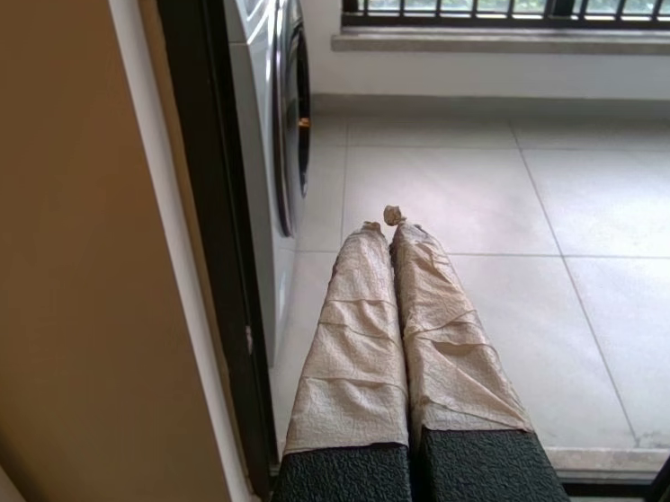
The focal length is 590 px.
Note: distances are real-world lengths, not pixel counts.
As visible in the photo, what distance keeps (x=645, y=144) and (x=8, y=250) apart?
205.3 centimetres

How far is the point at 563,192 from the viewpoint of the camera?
1790 millimetres

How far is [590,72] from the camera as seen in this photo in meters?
2.056

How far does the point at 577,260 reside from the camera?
5.046 feet

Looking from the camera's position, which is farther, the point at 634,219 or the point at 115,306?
the point at 634,219

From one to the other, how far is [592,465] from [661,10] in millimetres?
1700

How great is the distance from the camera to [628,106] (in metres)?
2.129

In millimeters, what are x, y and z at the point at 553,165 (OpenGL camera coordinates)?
(718, 279, -1911)

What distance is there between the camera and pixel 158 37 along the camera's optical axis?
472mm

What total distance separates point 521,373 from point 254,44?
2.835 feet

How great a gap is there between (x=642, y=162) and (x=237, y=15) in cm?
160.8

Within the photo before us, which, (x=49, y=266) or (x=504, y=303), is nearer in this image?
(x=49, y=266)

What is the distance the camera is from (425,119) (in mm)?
2157

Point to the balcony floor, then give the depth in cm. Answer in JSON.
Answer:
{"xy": [625, 242], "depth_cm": 159.7}

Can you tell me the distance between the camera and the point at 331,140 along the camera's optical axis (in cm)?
203.8

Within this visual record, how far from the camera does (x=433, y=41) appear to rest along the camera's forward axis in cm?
202.0

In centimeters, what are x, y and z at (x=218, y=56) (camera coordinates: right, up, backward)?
(-9.7, 16.5, -50.3)

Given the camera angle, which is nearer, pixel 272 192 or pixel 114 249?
pixel 114 249
